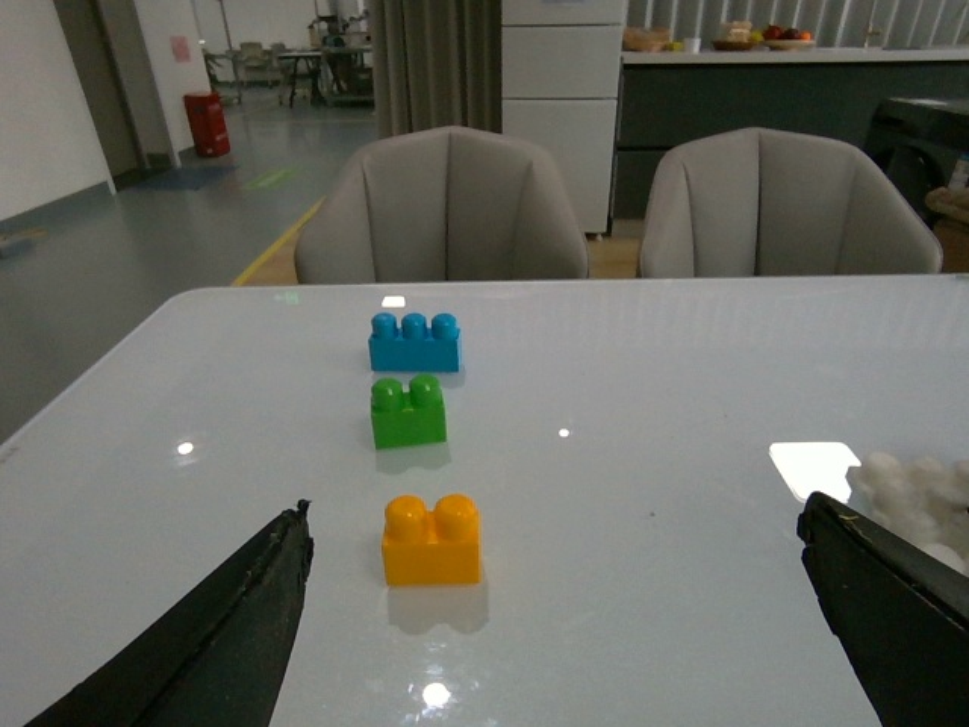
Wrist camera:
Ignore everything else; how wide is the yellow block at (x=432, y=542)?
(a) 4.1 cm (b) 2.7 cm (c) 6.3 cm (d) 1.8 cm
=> c
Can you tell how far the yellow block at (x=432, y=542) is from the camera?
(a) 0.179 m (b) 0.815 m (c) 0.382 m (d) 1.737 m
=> c
